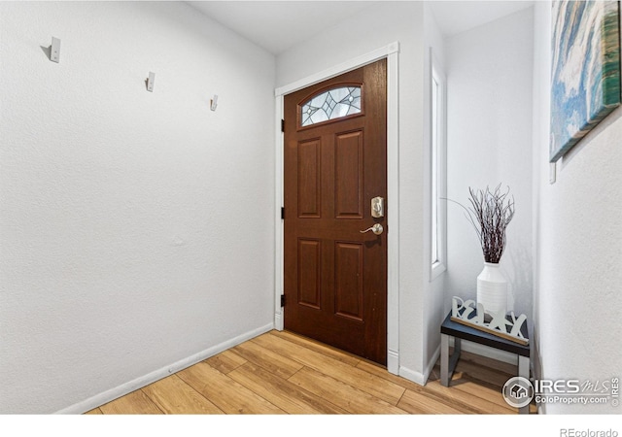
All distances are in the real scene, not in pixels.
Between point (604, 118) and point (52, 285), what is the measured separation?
2.15 meters

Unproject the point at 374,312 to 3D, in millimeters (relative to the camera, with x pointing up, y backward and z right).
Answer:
(-662, -1987, 449)

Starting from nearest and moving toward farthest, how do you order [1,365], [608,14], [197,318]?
[608,14] < [1,365] < [197,318]

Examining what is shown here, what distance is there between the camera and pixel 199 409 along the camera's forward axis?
60.8 inches

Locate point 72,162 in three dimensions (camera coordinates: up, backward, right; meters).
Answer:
(0.30, -1.49, -1.26)

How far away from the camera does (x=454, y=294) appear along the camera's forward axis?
88.9 inches

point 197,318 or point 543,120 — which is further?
point 197,318

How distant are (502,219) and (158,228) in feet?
7.63

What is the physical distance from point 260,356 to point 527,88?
8.89 feet

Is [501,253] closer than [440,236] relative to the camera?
Yes

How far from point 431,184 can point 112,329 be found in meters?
2.20

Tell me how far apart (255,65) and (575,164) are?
2.36m

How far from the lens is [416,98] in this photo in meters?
1.79

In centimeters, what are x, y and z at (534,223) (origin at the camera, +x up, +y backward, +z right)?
(-4, -187, 148)

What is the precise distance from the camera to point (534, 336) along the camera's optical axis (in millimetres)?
1869

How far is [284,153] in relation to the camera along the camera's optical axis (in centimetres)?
254

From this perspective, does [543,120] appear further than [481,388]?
No

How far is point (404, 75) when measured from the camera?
1833mm

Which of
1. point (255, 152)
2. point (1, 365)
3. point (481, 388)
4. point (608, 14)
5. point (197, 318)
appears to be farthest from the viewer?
point (255, 152)

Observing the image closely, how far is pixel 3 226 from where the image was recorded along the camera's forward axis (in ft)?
4.27

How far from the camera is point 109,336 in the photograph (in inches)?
64.2

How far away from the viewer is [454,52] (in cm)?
224

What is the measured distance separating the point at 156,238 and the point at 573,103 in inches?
80.9
